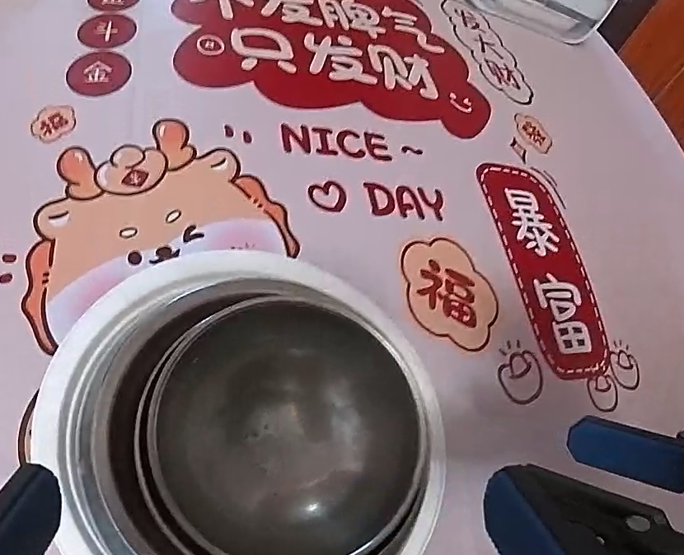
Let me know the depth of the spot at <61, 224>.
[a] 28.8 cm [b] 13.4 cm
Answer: [a] 28.8 cm
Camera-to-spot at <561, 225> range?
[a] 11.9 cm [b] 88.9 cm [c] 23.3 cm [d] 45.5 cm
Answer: [d] 45.5 cm
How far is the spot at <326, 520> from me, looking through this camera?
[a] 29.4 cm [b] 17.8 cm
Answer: [b] 17.8 cm
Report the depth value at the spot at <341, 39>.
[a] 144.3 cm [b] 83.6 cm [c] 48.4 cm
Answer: [c] 48.4 cm
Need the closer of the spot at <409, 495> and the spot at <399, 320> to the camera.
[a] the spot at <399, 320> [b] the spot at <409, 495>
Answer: [b] the spot at <409, 495>
